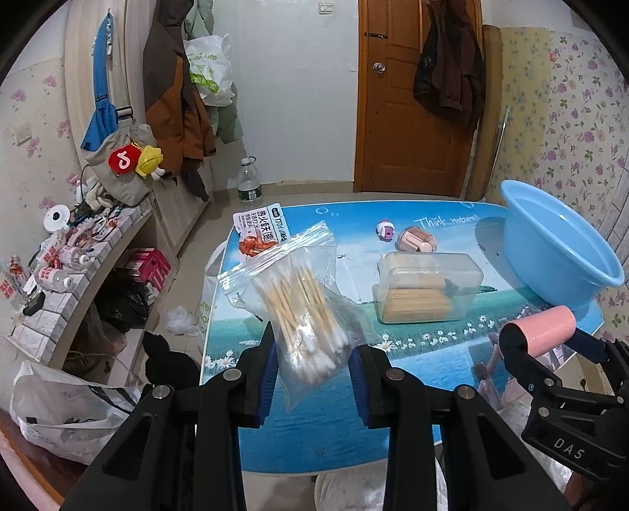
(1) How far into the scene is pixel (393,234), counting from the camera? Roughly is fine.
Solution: 30 cm
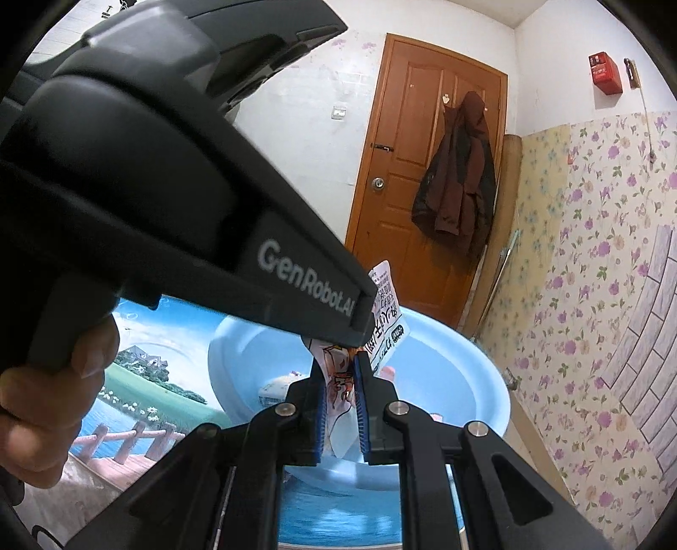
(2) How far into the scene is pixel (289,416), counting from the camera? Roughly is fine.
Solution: 7 cm
